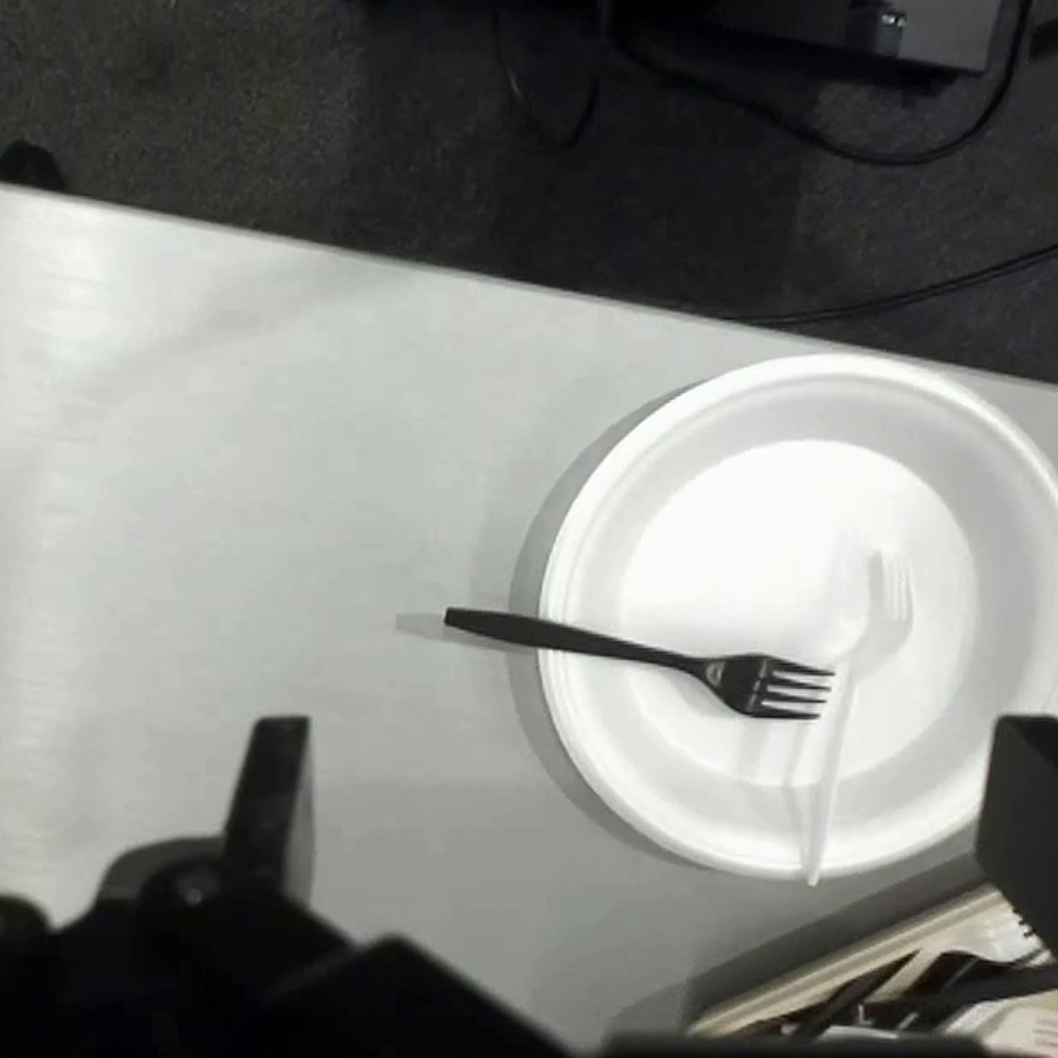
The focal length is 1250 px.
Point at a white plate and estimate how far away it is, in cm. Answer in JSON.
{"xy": [752, 512], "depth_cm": 53.0}
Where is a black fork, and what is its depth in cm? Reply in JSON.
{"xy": [640, 654], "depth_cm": 52.5}
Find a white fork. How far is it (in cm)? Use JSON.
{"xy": [834, 766], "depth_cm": 55.2}
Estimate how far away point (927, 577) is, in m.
0.540
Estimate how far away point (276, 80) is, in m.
1.225
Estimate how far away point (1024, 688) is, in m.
0.541
